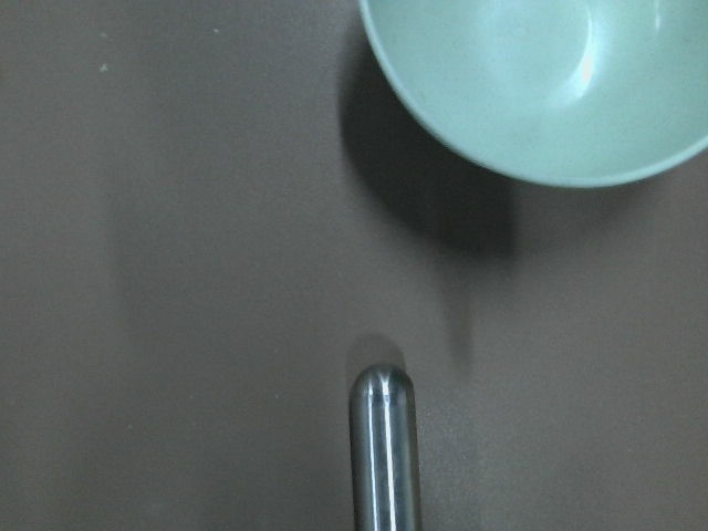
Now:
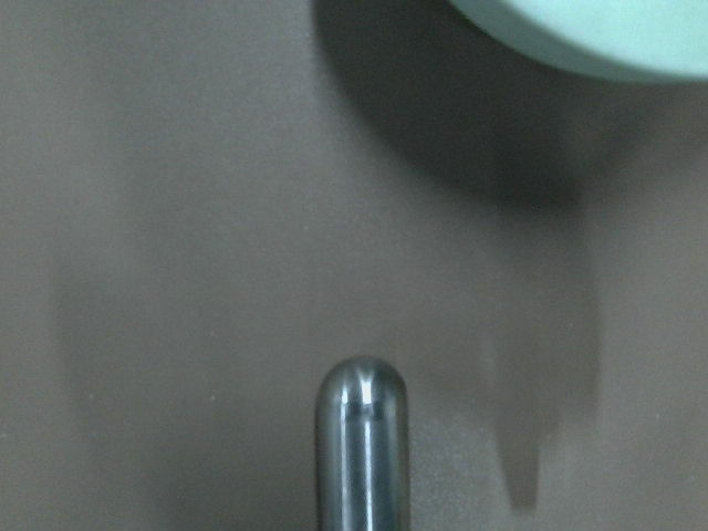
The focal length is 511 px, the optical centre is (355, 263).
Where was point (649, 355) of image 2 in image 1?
[614, 360]
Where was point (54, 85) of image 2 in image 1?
[170, 171]
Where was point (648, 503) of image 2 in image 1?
[619, 476]
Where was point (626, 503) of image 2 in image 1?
[602, 476]
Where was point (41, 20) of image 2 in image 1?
[161, 125]
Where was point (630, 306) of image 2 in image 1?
[597, 323]
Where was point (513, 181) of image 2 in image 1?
[506, 232]
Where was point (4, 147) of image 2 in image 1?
[134, 216]
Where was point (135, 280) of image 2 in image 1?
[227, 310]
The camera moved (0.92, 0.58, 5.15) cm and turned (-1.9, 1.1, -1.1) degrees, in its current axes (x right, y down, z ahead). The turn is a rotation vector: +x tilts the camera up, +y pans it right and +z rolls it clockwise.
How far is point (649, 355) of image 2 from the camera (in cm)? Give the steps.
In image 1: (614, 360)
Lens distortion: small
Without the rotation = (614, 360) rotated by (1.9, -1.1, 1.1) degrees = (599, 346)
Parallax in x = 599 − 649 = -50 px
Pixels from centre = 599 − 355 = 244 px
Depth = (focal length × move right − pixels from centre × move ahead) ÷ parallax = (511 × 0.92 − 244 × 5.15) ÷ (-50) = (470.12 − 1256.6) ÷ (-50) = -786.48 ÷ (-50) = 15.7 cm
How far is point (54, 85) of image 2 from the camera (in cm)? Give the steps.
In image 1: (170, 171)
Lens distortion: small
Without the rotation = (170, 171) rotated by (1.9, -1.1, 1.1) degrees = (160, 149)
Parallax in x = 160 − 54 = 106 px
Pixels from centre = 160 − 355 = -195 px
Depth = (focal length × move right − pixels from centre × move ahead) ÷ parallax = (511 × 0.92 − (-195) × 5.15) ÷ 106 = (470.12 − (-1004.25)) ÷ 106 = 1474.37 ÷ 106 = 13.9 cm
